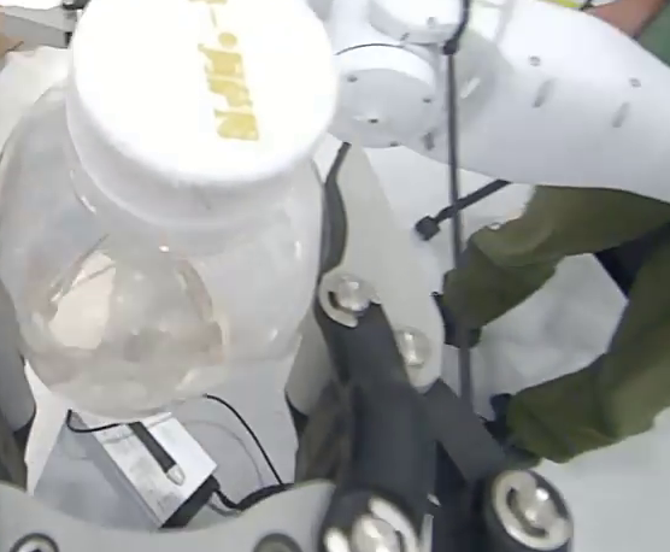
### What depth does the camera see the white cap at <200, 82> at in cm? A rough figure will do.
7

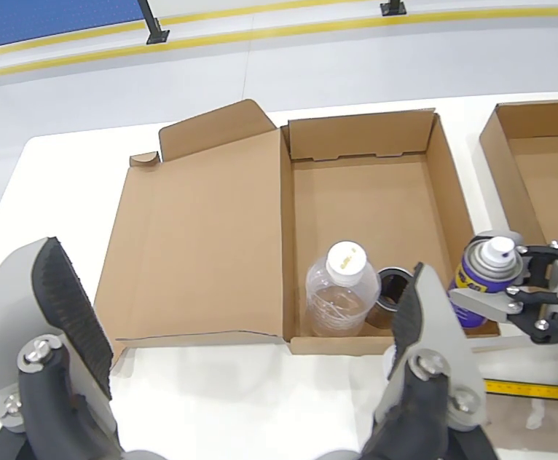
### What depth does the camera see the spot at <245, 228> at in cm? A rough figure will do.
45

